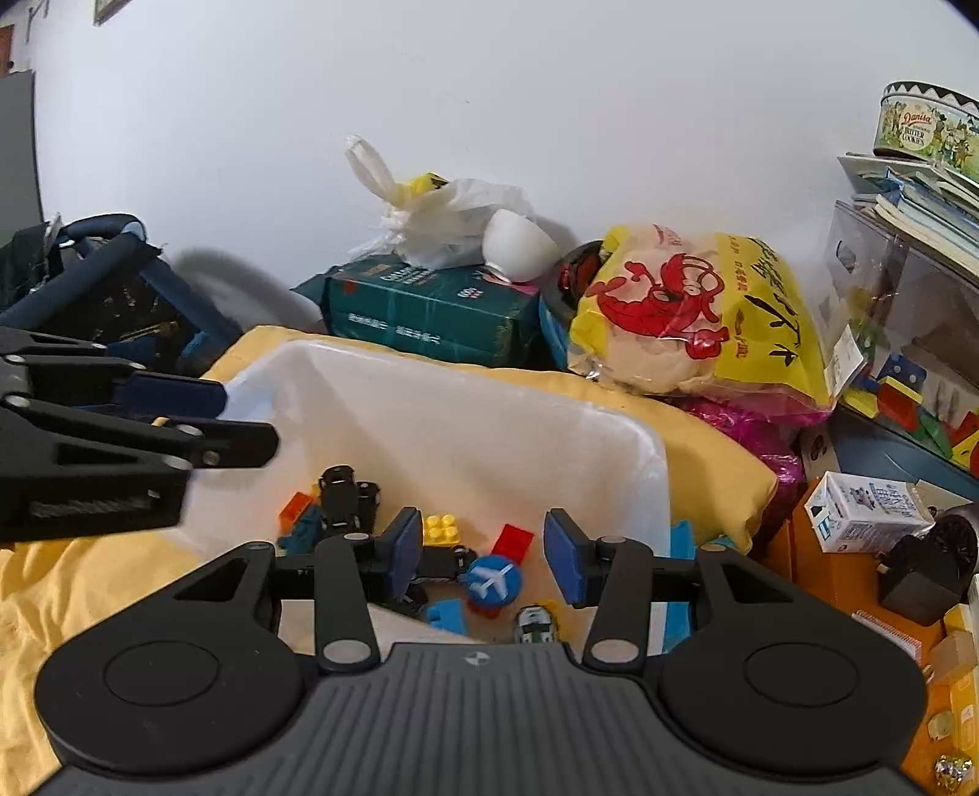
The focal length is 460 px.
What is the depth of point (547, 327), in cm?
49.7
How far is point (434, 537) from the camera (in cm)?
33.0
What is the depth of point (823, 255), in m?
0.438
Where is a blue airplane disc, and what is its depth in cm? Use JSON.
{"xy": [495, 581], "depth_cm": 29.9}
